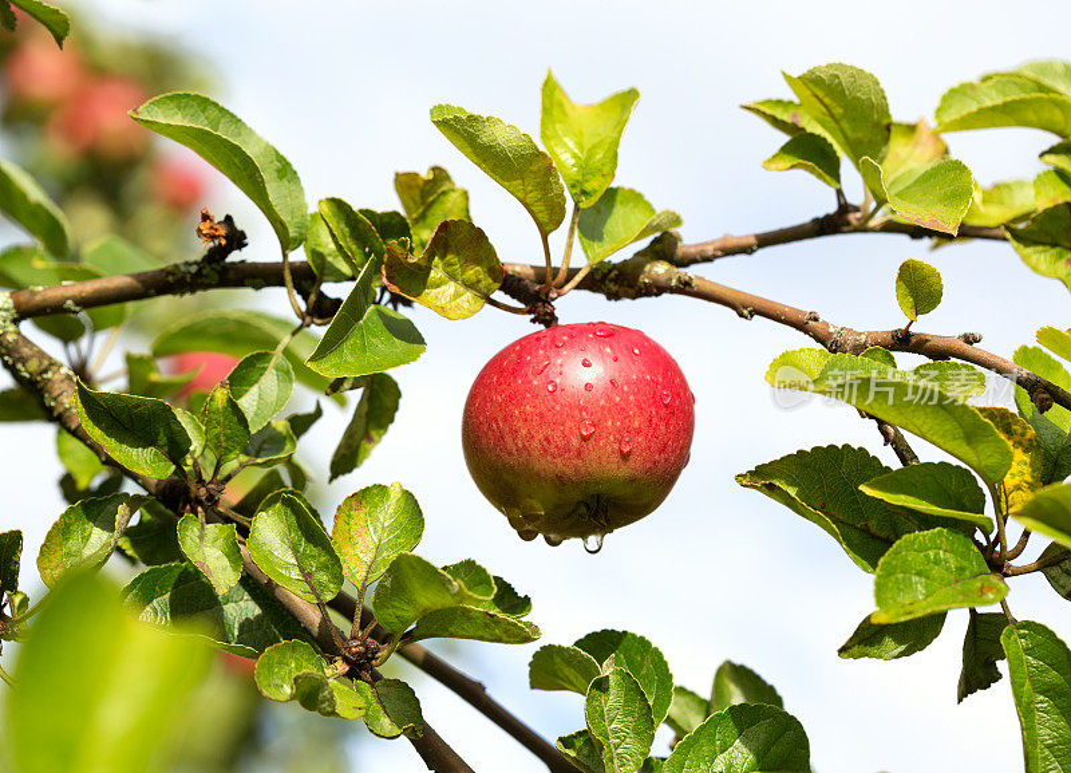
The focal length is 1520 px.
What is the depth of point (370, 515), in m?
0.440
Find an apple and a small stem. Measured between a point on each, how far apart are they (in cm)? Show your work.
Apple: pixel (577, 430), depth ≈ 46.2 cm
Small stem: pixel (568, 248), depth ≈ 50.1 cm
Offset in the image plane ≈ 5.9 cm
Depth offset = 50.1 − 46.2 = 3.9 cm
Total distance = √(offset in the image plane² + depth offset²) = √(5.9² + 3.9²) = 7.1 cm
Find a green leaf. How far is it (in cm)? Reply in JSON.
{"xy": [909, 410], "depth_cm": 39.2}
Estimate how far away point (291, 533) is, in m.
0.432
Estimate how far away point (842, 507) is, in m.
0.424
